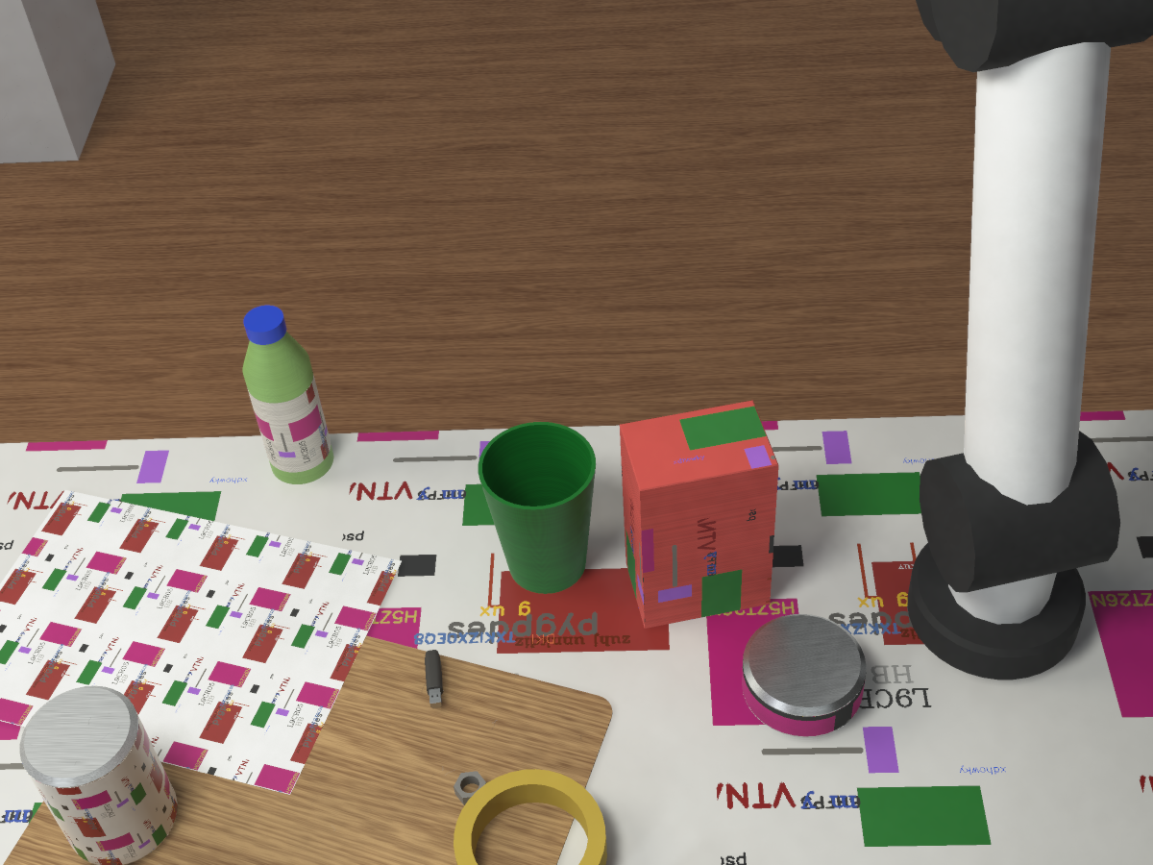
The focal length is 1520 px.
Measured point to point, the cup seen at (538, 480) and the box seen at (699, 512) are 15.9 centimetres apart.
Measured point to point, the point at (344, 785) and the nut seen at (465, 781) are 8.4 centimetres apart.
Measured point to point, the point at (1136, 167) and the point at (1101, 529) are 164.9 centimetres apart.
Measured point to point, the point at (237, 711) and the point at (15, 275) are 155.5 centimetres apart.
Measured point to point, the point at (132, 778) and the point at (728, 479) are 43.0 centimetres apart.
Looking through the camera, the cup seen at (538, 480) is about 115.1 centimetres away.
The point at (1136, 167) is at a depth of 246.5 centimetres.
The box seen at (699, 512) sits 103.9 centimetres from the camera.
